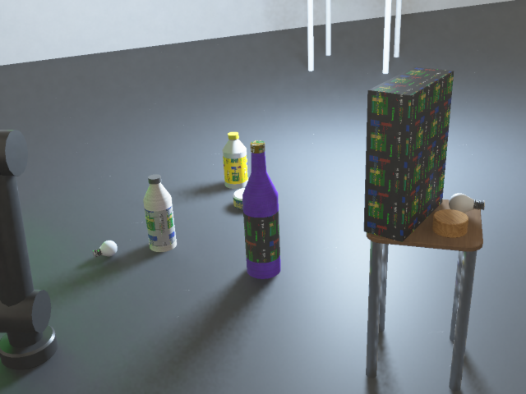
Does the cylinder at (449, 223) appear closer to the camera than the bottle at (260, 218) in this picture? Yes or no?
yes
Let me know the depth of the spot at pixel (14, 271). Answer in meters. Number only.
1.04
Estimate how far the cylinder at (449, 223) lies from the bulb at (106, 249) in the physical scene. Answer in meters. Number only.
0.84
Check: the bulb at (106, 249) nearer than 2 m to camera? Yes or no?
yes
Distance of the box at (406, 150) from the lens in meters? Number only.
0.83
